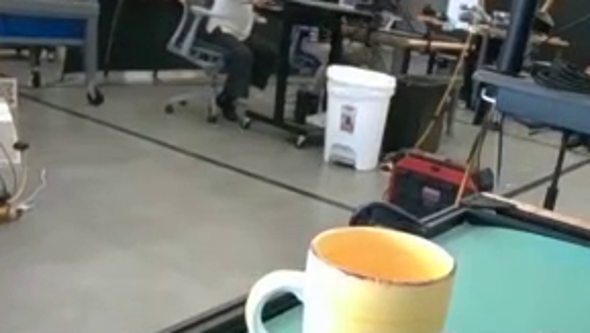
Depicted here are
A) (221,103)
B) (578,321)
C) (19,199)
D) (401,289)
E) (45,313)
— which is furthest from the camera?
(221,103)

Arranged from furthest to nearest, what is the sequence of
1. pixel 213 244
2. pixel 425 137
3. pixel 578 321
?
pixel 425 137
pixel 213 244
pixel 578 321

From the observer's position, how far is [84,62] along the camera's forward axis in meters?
5.429

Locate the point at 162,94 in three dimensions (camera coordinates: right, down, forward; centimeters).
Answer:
(-111.1, -60.5, 629.8)

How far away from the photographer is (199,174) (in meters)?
4.099

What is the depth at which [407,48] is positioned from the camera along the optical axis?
5.002m

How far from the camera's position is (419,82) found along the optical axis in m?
4.817

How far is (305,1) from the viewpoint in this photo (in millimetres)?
5050

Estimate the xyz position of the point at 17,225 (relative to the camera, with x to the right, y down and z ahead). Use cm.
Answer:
(-115.6, 26.7, 311.4)

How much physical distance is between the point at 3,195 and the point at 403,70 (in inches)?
118.51

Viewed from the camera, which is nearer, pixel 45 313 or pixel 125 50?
pixel 45 313

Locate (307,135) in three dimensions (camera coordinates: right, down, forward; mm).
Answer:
(120, -230, 5281)

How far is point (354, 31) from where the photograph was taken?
17.308 feet

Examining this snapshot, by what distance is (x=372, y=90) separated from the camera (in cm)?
454.8

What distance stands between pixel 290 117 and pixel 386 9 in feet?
3.826

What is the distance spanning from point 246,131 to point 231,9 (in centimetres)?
89.0

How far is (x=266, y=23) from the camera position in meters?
5.384

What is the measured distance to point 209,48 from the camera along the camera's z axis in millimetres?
5241

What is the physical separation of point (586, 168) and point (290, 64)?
97.29 inches

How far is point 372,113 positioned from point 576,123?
3.449 metres

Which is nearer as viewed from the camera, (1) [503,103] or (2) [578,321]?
(2) [578,321]

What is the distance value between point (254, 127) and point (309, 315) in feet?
16.834

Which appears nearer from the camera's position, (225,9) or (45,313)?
(45,313)
